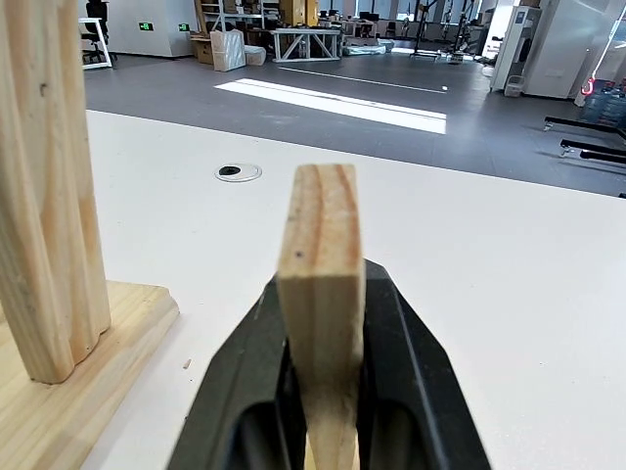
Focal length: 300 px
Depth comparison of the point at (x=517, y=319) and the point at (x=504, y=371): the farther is the point at (x=517, y=319).
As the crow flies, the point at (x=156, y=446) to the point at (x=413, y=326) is 6.0 inches.
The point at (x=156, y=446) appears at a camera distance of 5.7 inches.
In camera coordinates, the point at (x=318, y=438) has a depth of 2.9 inches.
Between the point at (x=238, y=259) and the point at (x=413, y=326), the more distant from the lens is the point at (x=238, y=259).
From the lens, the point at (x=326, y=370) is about 2.4 inches away.
